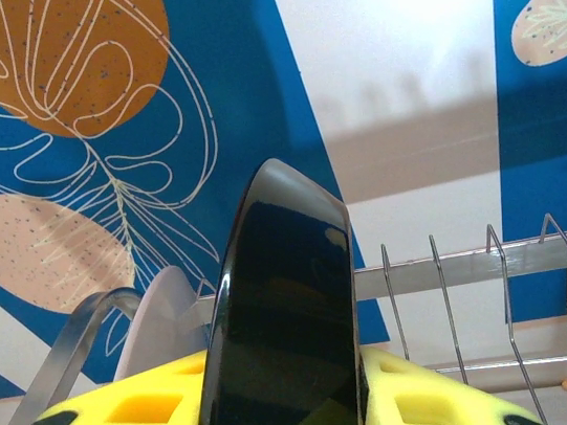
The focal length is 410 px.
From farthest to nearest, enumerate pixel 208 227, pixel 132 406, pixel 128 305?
pixel 208 227
pixel 128 305
pixel 132 406

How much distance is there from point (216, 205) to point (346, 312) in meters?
0.29

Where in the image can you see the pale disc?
[165,311]

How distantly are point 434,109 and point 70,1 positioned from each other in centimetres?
25.1

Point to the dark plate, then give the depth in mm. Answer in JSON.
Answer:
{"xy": [287, 285], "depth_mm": 78}

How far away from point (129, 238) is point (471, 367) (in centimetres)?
41.6

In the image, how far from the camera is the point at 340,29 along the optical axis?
10.35 inches

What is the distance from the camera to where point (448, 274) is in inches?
9.94

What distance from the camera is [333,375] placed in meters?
0.07

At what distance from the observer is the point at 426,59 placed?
27.1 cm

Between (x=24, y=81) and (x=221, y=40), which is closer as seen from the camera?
(x=221, y=40)

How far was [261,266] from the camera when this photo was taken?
0.08 metres

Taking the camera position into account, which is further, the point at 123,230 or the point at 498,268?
the point at 123,230

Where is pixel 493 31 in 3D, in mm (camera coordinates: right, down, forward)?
(131, -113, 257)

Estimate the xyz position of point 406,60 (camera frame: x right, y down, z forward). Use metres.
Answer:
(0.081, -0.100, 0.272)

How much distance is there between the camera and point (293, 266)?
0.08 m

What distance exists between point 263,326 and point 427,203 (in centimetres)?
30.0

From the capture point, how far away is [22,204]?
371 mm

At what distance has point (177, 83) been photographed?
29.1cm
